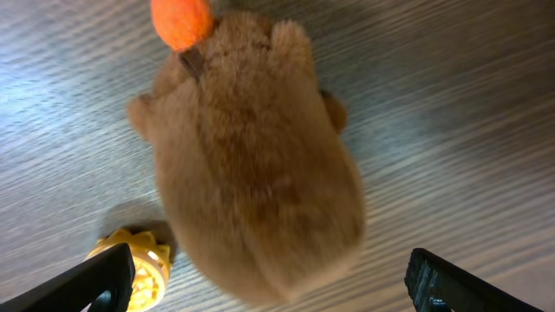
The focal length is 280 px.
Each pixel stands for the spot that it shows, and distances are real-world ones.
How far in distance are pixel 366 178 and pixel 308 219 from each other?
0.099 metres

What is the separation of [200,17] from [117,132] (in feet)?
0.295

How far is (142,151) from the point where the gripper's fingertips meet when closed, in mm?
102

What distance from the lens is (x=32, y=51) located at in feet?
0.429

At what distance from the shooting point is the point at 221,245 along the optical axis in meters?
0.087

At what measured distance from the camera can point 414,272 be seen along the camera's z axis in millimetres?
90

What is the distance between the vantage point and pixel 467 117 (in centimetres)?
16.5

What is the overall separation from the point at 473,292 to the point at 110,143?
166mm

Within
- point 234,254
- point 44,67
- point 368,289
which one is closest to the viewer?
point 234,254

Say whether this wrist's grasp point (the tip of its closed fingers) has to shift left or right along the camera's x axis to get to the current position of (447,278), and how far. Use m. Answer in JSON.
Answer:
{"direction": "right", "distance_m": 0.045}

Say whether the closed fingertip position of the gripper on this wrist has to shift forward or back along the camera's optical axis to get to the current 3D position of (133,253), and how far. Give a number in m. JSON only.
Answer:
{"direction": "forward", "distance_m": 0.066}

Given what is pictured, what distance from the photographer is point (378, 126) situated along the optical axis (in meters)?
0.163

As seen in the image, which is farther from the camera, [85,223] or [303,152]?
[85,223]

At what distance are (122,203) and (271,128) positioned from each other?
127 mm

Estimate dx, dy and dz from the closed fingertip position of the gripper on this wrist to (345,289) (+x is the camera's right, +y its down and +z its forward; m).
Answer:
(0.055, 0.070, 0.122)

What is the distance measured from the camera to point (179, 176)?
0.289 feet

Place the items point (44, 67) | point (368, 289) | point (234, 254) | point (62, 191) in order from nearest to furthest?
point (234, 254)
point (44, 67)
point (62, 191)
point (368, 289)

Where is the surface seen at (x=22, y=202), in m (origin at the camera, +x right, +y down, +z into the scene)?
(-0.147, 0.027, 0.162)

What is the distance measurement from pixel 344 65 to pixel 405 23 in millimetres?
36

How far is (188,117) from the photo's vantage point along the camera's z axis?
8.6cm

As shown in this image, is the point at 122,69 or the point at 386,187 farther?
the point at 386,187

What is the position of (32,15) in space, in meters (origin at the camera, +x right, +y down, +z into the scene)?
(-0.108, -0.063, 0.125)

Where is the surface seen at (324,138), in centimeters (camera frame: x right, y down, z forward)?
(1.7, -0.6, 9.6)

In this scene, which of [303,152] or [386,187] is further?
[386,187]

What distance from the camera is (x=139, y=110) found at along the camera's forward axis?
10.3cm

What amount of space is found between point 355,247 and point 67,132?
153mm

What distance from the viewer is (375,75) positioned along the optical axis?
150mm
